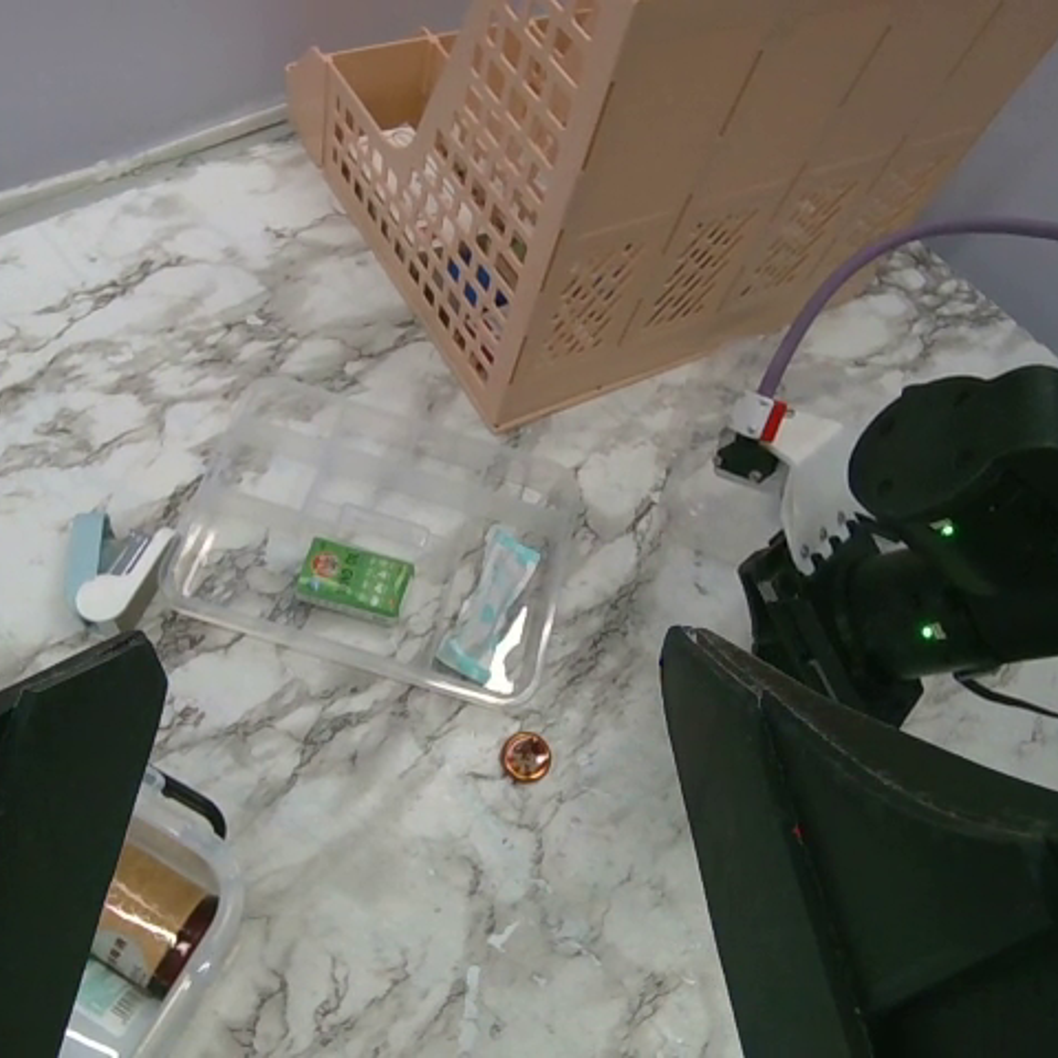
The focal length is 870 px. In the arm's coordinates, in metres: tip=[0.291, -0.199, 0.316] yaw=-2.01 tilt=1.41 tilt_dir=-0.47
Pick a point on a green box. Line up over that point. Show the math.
Green box: pixel (351, 578)
Spot straight below the gripper: (334, 902)
Gap right in the picture ≈ -0.001 m
Gap up in the picture ≈ 0.157 m
Picture right, in the arm's axes = (cos(yaw), sin(yaw)) = (cos(-2.01), sin(-2.01)) = (-0.425, -0.905)
Picture up, in the arm's axes = (-sin(yaw), cos(yaw)) = (0.905, -0.425)
Move = gap right × picture right + gap up × picture up = -0.001 × (-0.425, -0.905) + 0.157 × (0.905, -0.425) = (0.143, -0.066) m
Goal = tip + move = (0.291, -0.199) + (0.143, -0.066) = (0.434, -0.265) m
Length of the move = √(0.143² + (-0.066)²) = 0.157 m
Already lined up (within 0.02 m)? 0.157 ≥ 0.02, so no
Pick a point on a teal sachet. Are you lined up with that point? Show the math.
Teal sachet: pixel (497, 607)
Spot straight below the gripper: (334, 902)
Gap right in the picture ≈ 0.080 m
Gap up in the picture ≈ 0.154 m
Picture right, in the arm's axes = (cos(yaw), sin(yaw)) = (cos(-2.01), sin(-2.01)) = (-0.425, -0.905)
Picture up, in the arm's axes = (-sin(yaw), cos(yaw)) = (0.905, -0.425)
Move = gap right × picture right + gap up × picture up = 0.080 × (-0.425, -0.905) + 0.154 × (0.905, -0.425) = (0.105, -0.138) m
Goal = tip + move = (0.291, -0.199) + (0.105, -0.138) = (0.396, -0.337) m
Length of the move = √(0.105² + (-0.138)²) = 0.173 m
Lined up (within 0.02 m)? 0.173 ≥ 0.02, so no
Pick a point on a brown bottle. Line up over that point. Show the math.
Brown bottle: pixel (148, 904)
Spot straight below the gripper: (334, 902)
Gap right in the picture ≈ -0.076 m
Gap up in the picture ≈ -0.009 m
Picture right, in the arm's axes = (cos(yaw), sin(yaw)) = (cos(-2.01), sin(-2.01)) = (-0.425, -0.905)
Picture up, in the arm's axes = (-sin(yaw), cos(yaw)) = (0.905, -0.425)
Move = gap right × picture right + gap up × picture up = -0.076 × (-0.425, -0.905) + (-0.009) × (0.905, -0.425) = (0.024, 0.073) m
Goal = tip + move = (0.291, -0.199) + (0.024, 0.073) = (0.315, -0.126) m
Length of the move = √(0.024² + 0.073²) = 0.077 m
Already lined up (within 0.02 m)? 0.077 ≥ 0.02, so no
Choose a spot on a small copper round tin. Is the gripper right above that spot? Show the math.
Small copper round tin: pixel (527, 759)
Spot straight below the gripper: (334, 902)
Gap right in the picture ≈ 0.095 m
Gap up in the picture ≈ 0.070 m
Picture right, in the arm's axes = (cos(yaw), sin(yaw)) = (cos(-2.01), sin(-2.01)) = (-0.425, -0.905)
Picture up, in the arm's axes = (-sin(yaw), cos(yaw)) = (0.905, -0.425)
Move = gap right × picture right + gap up × picture up = 0.095 × (-0.425, -0.905) + 0.070 × (0.905, -0.425) = (0.023, -0.116) m
Goal = tip + move = (0.291, -0.199) + (0.023, -0.116) = (0.314, -0.315) m
Length of the move = √(0.023² + (-0.116)²) = 0.118 m
Lined up (within 0.02 m)? 0.118 ≥ 0.02, so no
